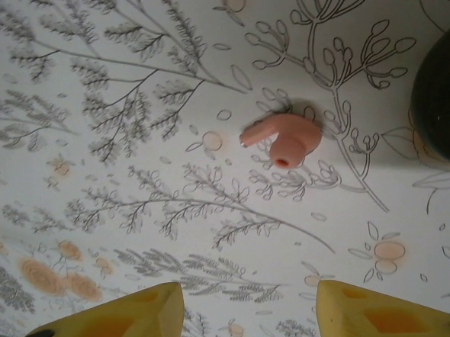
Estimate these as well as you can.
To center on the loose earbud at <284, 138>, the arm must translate right.
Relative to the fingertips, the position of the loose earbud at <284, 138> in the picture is higher.
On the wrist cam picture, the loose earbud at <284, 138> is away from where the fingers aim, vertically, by 41 millimeters up.
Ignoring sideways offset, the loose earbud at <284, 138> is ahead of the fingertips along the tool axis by 33 millimeters.
